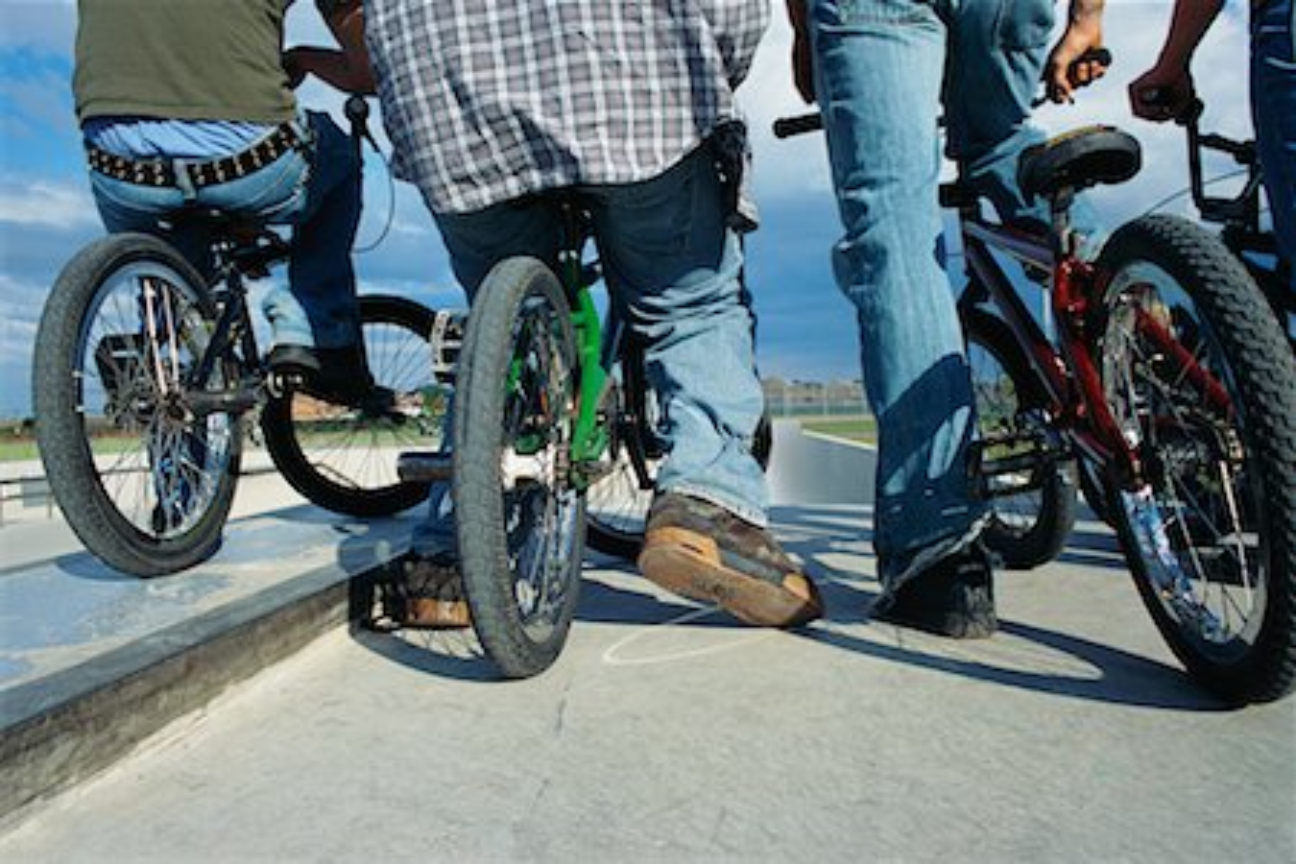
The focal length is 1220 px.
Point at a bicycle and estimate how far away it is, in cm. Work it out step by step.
Position in the image: (545, 447)
Edges: (522, 672), (574, 194)
Span in the image = √((574 − 522)² + (672 − 194)²) = 481 px
Real span ≈ 61.7 cm
Depth = focal length × real span ÷ span in the image = 1220 × 61.7 ÷ 481 = 156.5 cm
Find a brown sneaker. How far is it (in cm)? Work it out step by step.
Position in the image: (724, 563)
Edges: (649, 522), (822, 614)
Span in the image = √((822 − 649)² + (614 − 522)²) = 196 px
Real span ≈ 24.1 cm
Depth = focal length × real span ÷ span in the image = 1220 × 24.1 ÷ 196 = 150.0 cm
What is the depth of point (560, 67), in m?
1.504
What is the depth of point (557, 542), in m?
1.611
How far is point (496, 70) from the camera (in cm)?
150.6
